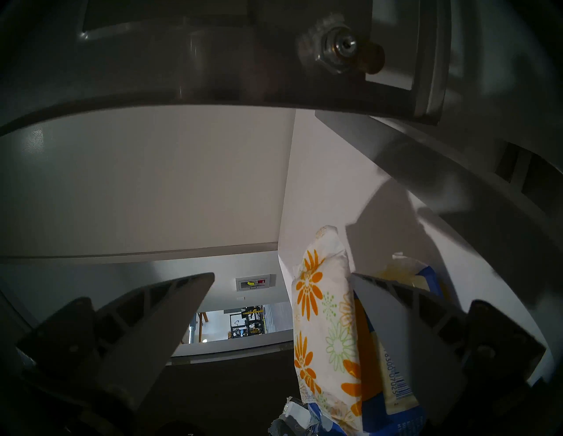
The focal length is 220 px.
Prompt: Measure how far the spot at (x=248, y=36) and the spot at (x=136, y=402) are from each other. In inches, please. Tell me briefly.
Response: About 6.0 inches apart.

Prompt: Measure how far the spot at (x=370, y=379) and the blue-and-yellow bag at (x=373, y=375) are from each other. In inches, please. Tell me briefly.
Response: About 0.1 inches apart.

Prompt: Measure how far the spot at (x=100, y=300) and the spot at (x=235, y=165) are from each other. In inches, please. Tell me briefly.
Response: About 111.7 inches apart.

